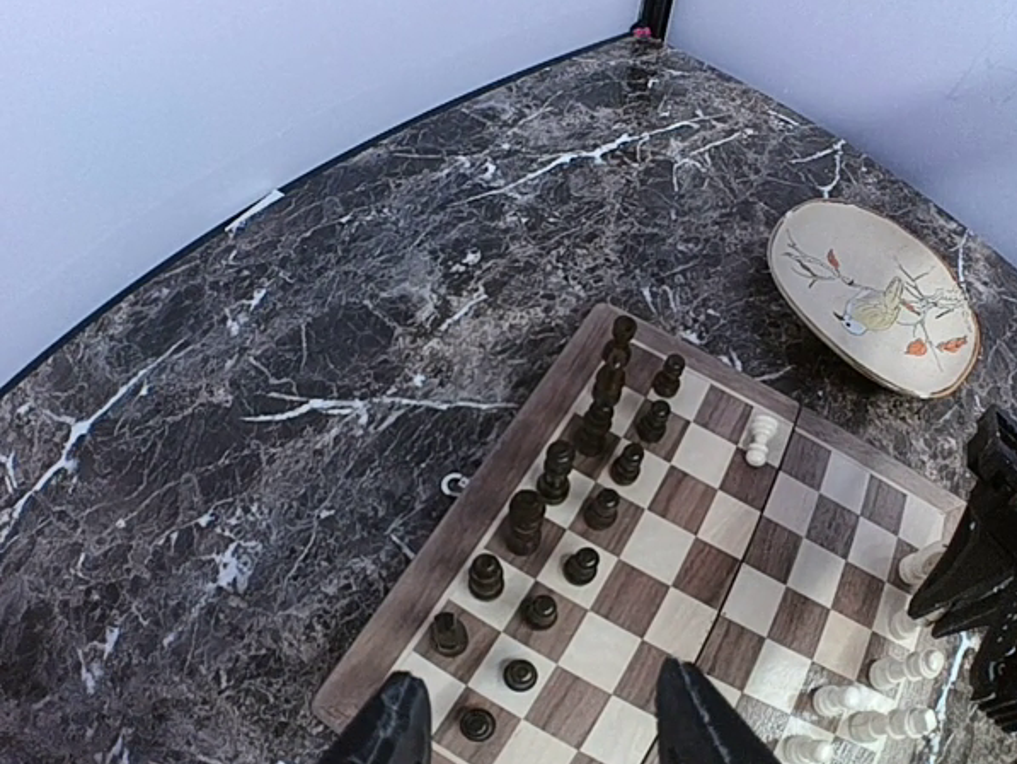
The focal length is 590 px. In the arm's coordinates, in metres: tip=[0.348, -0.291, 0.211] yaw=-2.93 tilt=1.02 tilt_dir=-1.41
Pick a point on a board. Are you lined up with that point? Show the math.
Board: pixel (755, 573)
Going straight down, the gripper lands at: (511, 719)
Error right in the picture: about 0.126 m
Error up in the picture: about 0.067 m
Picture right, in the arm's axes = (cos(yaw), sin(yaw)) = (cos(-2.93), sin(-2.93)) = (-0.978, -0.210)
Picture up, in the arm's axes = (-sin(yaw), cos(yaw)) = (0.210, -0.978)
Move = error right * picture right + error up * picture up = 0.126 * (-0.978, -0.210) + 0.067 * (0.210, -0.978) = (-0.109, -0.092) m
Target = tip + move = (0.348, -0.291) + (-0.109, -0.092) = (0.239, -0.383) m
Length of the move = sqrt((-0.109)^2 + (-0.092)^2) = 0.143 m
Lined up (within 0.02 m)? 0.143 >= 0.02, so no
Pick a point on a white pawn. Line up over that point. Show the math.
White pawn: pixel (804, 749)
Going straight down, the gripper lands at: (511, 719)
Error right in the picture: about 0.143 m
Error up in the picture: about -0.029 m
Picture right, in the arm's axes = (cos(yaw), sin(yaw)) = (cos(-2.93), sin(-2.93)) = (-0.978, -0.210)
Picture up, in the arm's axes = (-sin(yaw), cos(yaw)) = (0.210, -0.978)
Move = error right * picture right + error up * picture up = 0.143 * (-0.978, -0.210) + (-0.029) * (0.210, -0.978) = (-0.146, -0.002) m
Target = tip + move = (0.348, -0.291) + (-0.146, -0.002) = (0.202, -0.293) m
Length of the move = sqrt((-0.146)^2 + (-0.002)^2) = 0.146 m
Already lined up (within 0.02 m)? 0.146 >= 0.02, so no
